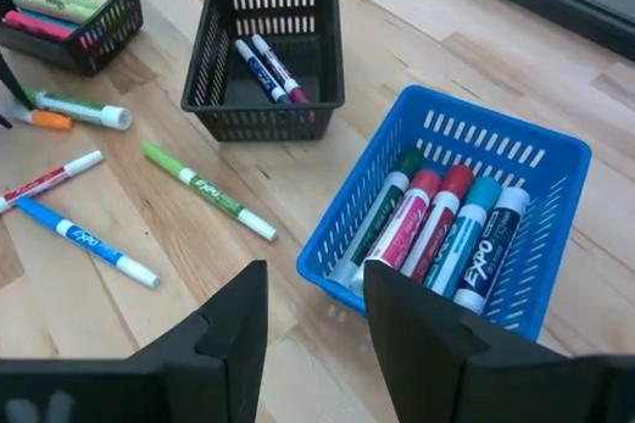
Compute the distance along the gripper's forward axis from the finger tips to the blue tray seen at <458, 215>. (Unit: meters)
0.142 meters
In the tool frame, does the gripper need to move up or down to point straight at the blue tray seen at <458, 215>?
down
